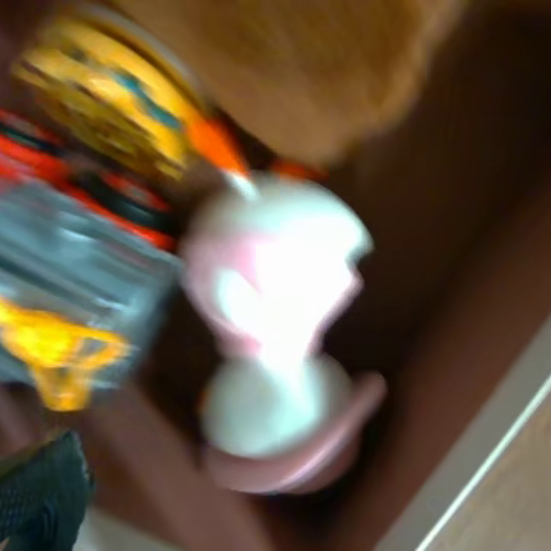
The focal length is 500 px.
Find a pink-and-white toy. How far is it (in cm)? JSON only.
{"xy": [276, 244], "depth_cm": 15.2}
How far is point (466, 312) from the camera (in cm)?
17.1
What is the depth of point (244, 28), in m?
0.115
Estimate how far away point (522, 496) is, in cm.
23.1
